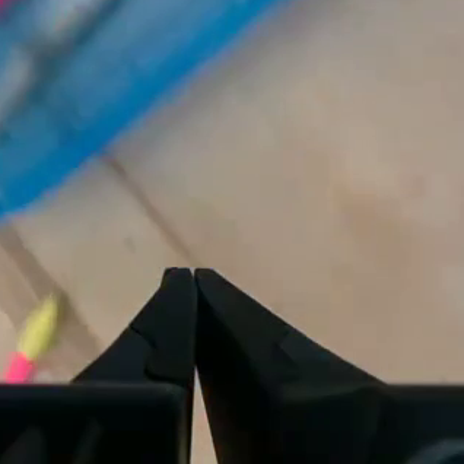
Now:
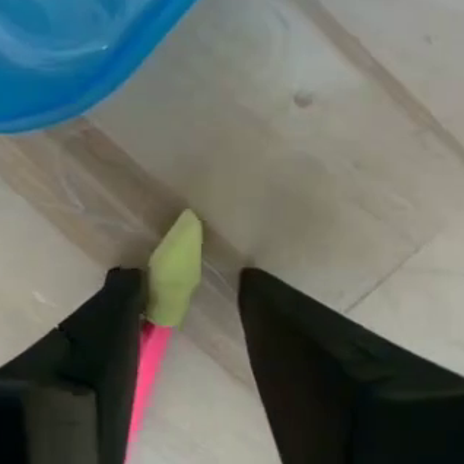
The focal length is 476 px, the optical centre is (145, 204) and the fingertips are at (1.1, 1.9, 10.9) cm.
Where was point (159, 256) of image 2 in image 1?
[32, 317]
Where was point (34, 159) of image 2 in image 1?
out of view
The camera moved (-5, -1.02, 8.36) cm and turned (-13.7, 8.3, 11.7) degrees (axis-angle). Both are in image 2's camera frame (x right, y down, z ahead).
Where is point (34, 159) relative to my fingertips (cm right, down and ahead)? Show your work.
Match in image 1: out of view, so can't triangulate
Depth by eye ≈ 9.1 cm
Right of the camera = (x - centre x) * depth / focal length = (34 - 145) * 9.1 / 476 = -2.1 cm
Down from the camera = (y - centre y) * depth / focal length = (159 - 204) * 9.1 / 476 = -0.9 cm
Offset = (right, down, depth) - fingertips = (-2.1, -0.9, 9.1) - (1.1, 1.9, 10.9) = (-3.2, -2.8, -1.8) cm
Between the fingers? no
